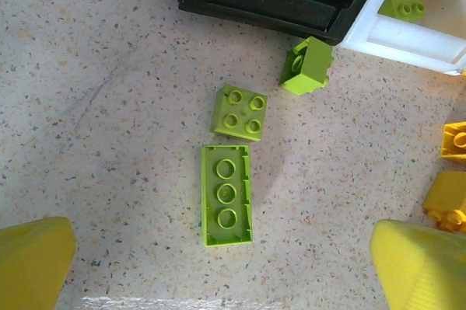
| closest to fingertips between the upside-down green plate located at <226, 196> and the white bin located at <404, 50> | The upside-down green plate. |
| closest to fingertips between the small green square located at <240, 113> and the black bin located at <279, 5> | The small green square. |
| up/down move to align with the green brick located at <307, 65> (tool frame) | Up by 1.4 cm. |
| the green brick located at <307, 65> distance along gripper axis | 13.6 cm. |
| the green brick located at <307, 65> horizontal side vs hand | Right. |
